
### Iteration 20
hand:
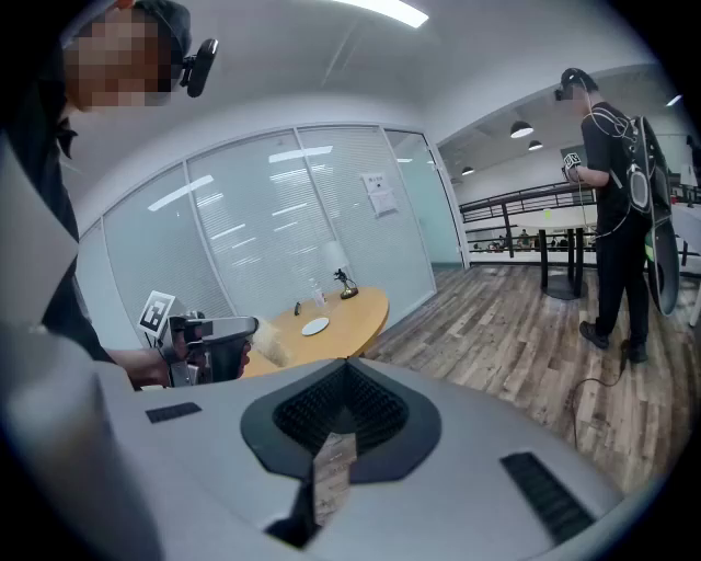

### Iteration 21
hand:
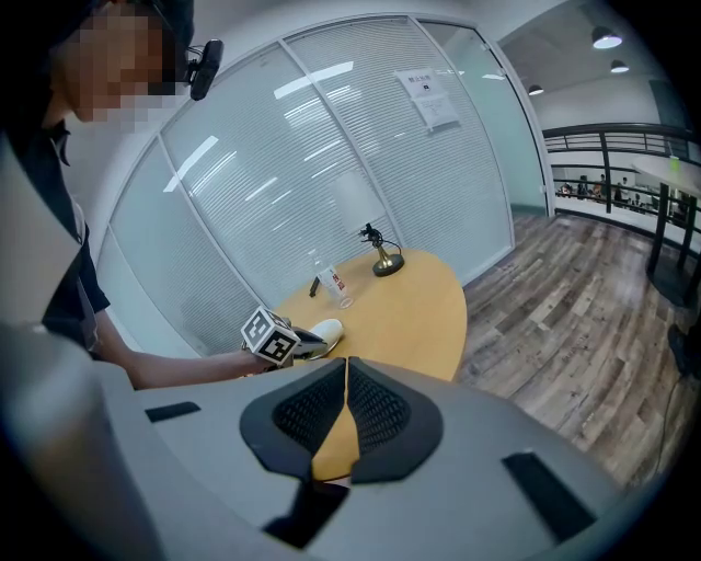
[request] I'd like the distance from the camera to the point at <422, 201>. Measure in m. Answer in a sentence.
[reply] From where the picture was taken, the point at <422, 201> is about 1.02 metres away.
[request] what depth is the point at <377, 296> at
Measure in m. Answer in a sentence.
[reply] The scene depth at the point at <377, 296> is 0.54 metres.
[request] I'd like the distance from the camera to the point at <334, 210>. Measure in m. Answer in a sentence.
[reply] The scene depth at the point at <334, 210> is 0.99 metres.
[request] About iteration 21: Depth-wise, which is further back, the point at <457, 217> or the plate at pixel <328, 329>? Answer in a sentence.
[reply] Of the point at <457, 217> and the plate at pixel <328, 329>, the more remote from the camera is the point at <457, 217>.
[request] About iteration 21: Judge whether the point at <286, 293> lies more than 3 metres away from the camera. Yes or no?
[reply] No.
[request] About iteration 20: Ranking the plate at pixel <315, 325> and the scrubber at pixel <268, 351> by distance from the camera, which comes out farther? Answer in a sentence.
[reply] Depth comparison of the plate at pixel <315, 325> and the scrubber at pixel <268, 351>: the farther is the plate.
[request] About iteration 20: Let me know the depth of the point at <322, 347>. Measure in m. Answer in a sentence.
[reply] From the lens, the point at <322, 347> is about 0.63 metres away.
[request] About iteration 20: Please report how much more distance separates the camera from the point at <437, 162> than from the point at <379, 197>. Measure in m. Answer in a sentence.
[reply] From the viewpoint, the point at <437, 162> is farther than the point at <379, 197> by approximately 0.43 metres.
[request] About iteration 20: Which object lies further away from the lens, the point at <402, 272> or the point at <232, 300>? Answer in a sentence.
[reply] Ranking the point at <402, 272> and the point at <232, 300> by depth, the farther comes out as the point at <402, 272>.
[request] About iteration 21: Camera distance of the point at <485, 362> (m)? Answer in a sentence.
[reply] From where the picture was taken, the point at <485, 362> is about 0.74 metres away.
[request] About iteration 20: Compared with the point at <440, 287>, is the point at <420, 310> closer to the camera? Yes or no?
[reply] Yes.
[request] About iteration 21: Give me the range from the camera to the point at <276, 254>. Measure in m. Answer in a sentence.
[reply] The scene depth at the point at <276, 254> is 1.04 metres.
